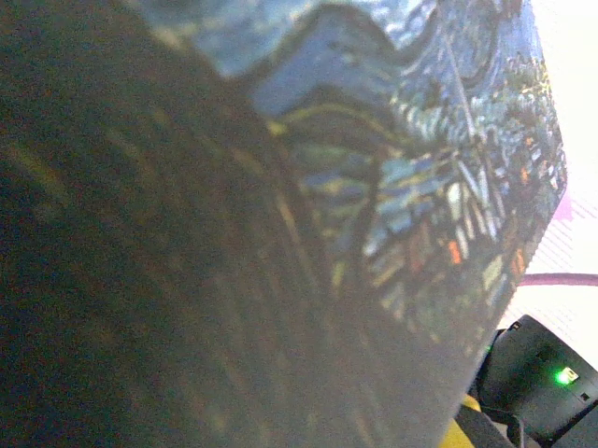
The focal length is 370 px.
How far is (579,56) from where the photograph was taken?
0.49 meters

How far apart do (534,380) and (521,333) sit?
0.086ft

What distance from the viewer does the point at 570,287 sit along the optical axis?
1.621 ft

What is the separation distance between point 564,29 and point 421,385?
2.064 ft

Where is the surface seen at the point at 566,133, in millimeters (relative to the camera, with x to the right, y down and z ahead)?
(372, -125, 495)

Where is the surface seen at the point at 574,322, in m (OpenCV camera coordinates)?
(0.384, 0.133, 0.496)

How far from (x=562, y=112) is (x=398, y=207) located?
0.58 m

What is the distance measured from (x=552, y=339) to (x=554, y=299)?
363mm

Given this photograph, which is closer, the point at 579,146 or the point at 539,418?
the point at 539,418

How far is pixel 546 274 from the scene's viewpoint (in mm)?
499

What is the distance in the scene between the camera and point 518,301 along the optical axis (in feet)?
1.67

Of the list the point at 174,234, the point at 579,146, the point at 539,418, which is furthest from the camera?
the point at 579,146

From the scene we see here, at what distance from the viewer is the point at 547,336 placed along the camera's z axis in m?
0.21

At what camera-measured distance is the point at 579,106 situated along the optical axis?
0.49m

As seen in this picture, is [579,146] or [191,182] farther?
[579,146]

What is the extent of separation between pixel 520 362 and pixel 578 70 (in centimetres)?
47.3

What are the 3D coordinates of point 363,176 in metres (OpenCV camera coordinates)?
(0.011, -0.007, 0.056)

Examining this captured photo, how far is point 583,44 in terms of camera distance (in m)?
0.49

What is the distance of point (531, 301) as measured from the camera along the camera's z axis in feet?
1.66

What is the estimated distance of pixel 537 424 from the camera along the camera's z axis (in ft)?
0.67

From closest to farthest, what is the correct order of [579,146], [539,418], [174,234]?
[174,234] < [539,418] < [579,146]

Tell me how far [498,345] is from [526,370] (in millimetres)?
20

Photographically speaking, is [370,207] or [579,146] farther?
[579,146]
